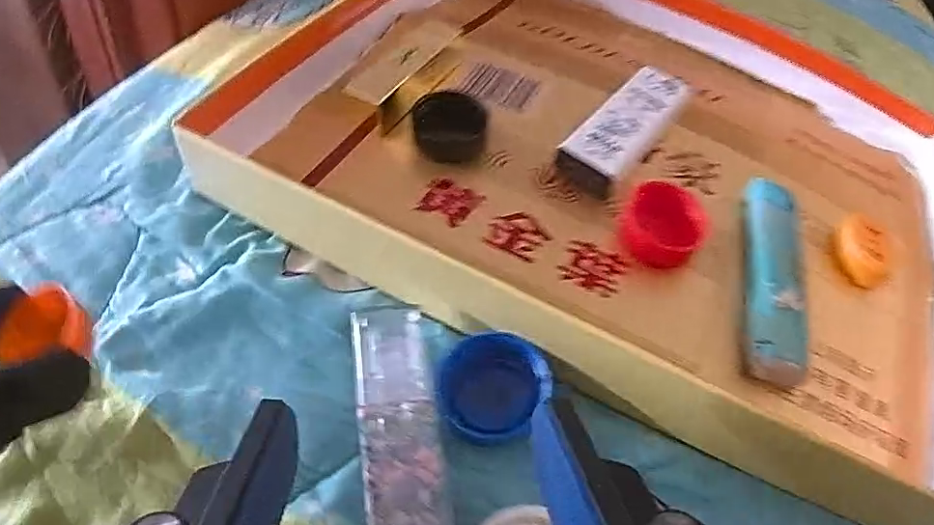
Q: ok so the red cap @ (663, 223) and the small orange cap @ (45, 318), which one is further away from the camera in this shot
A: The red cap.
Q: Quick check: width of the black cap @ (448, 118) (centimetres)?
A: 2.7 cm.
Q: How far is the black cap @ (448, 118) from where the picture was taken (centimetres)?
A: 22.1 cm.
